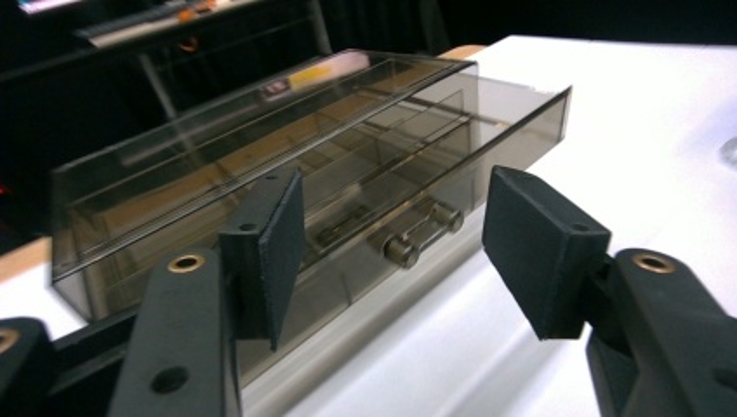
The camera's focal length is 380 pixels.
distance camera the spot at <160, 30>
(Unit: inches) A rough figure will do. 40
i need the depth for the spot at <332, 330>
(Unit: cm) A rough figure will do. 22
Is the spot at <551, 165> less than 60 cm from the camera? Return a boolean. true
